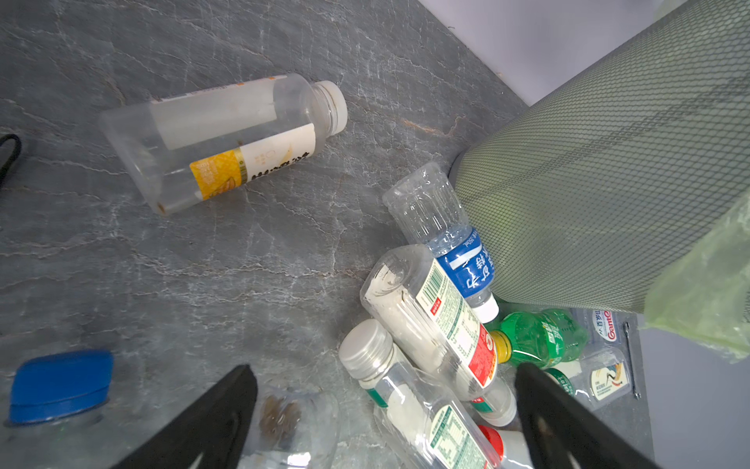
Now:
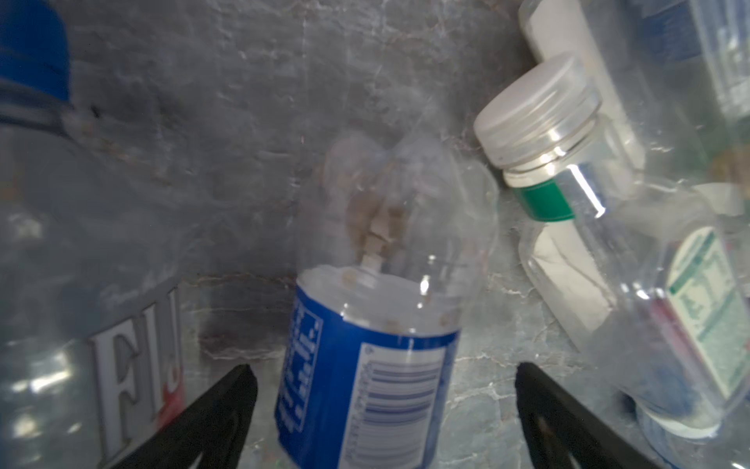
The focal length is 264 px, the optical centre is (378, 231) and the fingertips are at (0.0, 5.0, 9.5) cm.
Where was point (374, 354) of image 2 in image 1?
out of view
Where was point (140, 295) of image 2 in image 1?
out of view
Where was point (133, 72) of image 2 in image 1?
[134, 349]
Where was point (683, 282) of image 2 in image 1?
[437, 439]
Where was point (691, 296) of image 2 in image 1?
[443, 446]
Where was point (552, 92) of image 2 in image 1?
[372, 343]
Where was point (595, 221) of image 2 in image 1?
[400, 406]
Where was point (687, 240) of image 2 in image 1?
[437, 415]
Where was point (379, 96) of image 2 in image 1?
[286, 335]
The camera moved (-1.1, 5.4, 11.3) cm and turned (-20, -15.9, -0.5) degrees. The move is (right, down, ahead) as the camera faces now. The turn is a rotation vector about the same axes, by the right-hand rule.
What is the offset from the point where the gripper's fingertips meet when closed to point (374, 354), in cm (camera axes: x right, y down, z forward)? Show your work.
Match in image 1: out of view, so can't triangulate
Depth by eye ≈ 6.8 cm
Right of the camera ≈ -0.1 cm
Down from the camera ≈ 3.0 cm
Offset = (right, down, depth) - fingertips = (-0.1, 3.0, 6.8) - (0.0, 5.0, 9.5) = (-0.1, -2.0, -2.7) cm
If I closed now, would that point be between the fingertips? no
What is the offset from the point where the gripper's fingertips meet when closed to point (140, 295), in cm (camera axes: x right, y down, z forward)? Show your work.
Match in image 1: out of view, so can't triangulate
Depth by eye ≈ 10.1 cm
Right of the camera = (x - centre x) * depth / focal length = (140 - 378) * 10.1 / 264 = -9.1 cm
Down from the camera = (y - centre y) * depth / focal length = (295 - 231) * 10.1 / 264 = 2.4 cm
Offset = (right, down, depth) - fingertips = (-9.1, 2.4, 10.1) - (0.0, 5.0, 9.5) = (-9.1, -2.6, 0.6) cm
If I closed now, would that point be between the fingertips? no
